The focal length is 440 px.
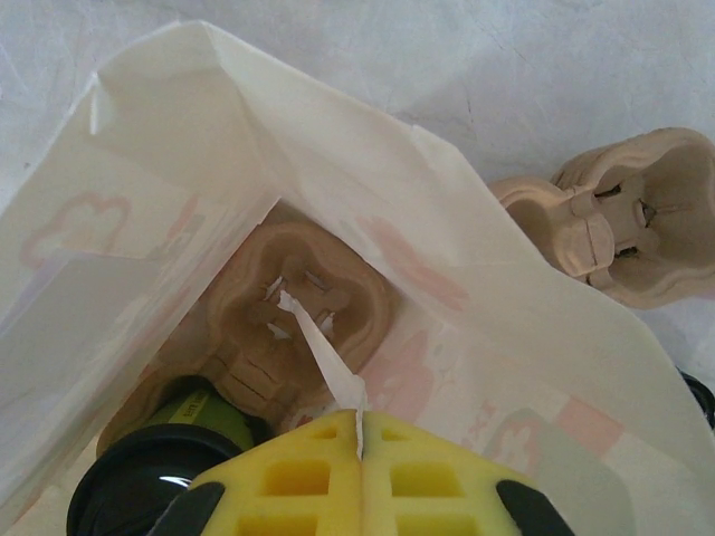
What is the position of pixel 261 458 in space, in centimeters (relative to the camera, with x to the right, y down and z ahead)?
(-1.4, 3.0, 7.0)

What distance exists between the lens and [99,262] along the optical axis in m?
0.077

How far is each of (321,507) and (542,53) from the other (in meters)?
0.378

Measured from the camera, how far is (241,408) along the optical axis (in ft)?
0.917

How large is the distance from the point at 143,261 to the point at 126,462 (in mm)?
147

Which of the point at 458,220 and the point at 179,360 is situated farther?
the point at 179,360

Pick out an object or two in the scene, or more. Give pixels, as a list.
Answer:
- thin white strip (320, 357)

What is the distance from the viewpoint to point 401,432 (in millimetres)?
79

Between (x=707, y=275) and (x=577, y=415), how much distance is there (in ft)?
0.811

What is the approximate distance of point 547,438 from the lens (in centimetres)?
11.2

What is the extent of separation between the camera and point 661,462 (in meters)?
0.080

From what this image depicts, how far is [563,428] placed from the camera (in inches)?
4.28

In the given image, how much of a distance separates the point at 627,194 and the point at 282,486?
330mm

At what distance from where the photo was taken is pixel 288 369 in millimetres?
293

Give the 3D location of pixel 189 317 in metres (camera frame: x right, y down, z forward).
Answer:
(-0.106, 0.031, 0.284)

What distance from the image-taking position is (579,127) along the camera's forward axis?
35.0cm

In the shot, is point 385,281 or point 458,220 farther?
point 385,281

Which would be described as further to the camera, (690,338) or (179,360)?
(690,338)
